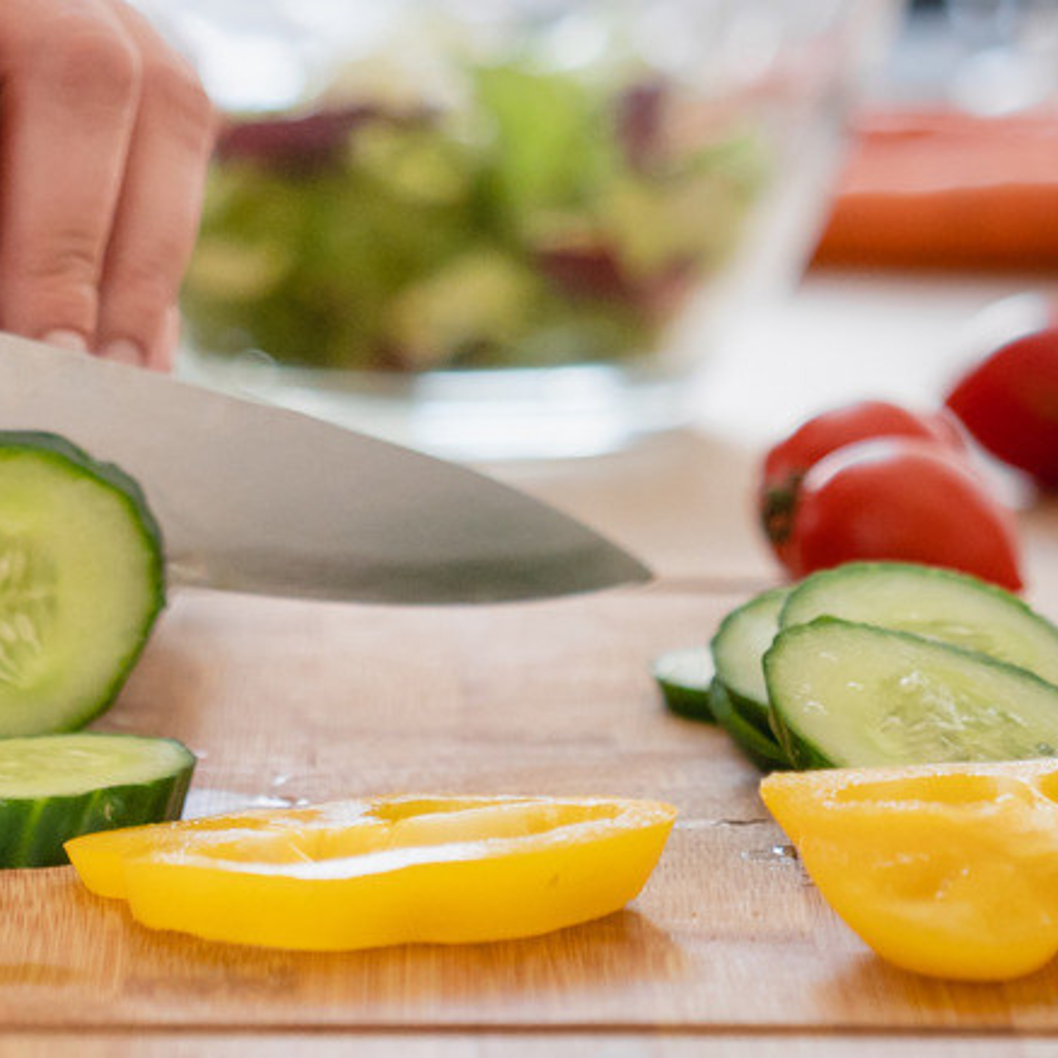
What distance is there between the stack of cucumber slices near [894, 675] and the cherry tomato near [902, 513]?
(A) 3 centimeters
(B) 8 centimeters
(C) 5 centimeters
B

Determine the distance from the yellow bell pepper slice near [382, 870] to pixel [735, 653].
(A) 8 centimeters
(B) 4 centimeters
A

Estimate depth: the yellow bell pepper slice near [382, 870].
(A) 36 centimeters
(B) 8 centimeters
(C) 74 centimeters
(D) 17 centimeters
A

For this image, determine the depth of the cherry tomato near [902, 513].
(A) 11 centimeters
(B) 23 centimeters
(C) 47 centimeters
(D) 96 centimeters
C

